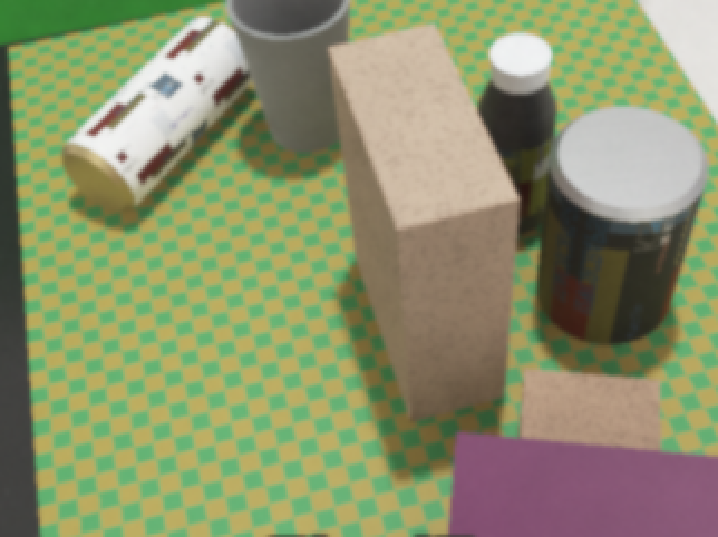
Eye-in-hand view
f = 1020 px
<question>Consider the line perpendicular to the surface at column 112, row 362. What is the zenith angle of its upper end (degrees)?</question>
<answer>0</answer>
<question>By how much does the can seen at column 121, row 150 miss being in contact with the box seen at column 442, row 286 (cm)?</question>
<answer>12.7</answer>
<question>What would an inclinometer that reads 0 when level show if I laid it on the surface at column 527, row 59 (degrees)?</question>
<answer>1</answer>
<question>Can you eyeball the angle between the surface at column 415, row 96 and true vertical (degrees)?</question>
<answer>90</answer>
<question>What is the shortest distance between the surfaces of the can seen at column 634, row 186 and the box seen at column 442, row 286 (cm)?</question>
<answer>3.7</answer>
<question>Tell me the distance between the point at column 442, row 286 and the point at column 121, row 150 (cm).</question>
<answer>24.4</answer>
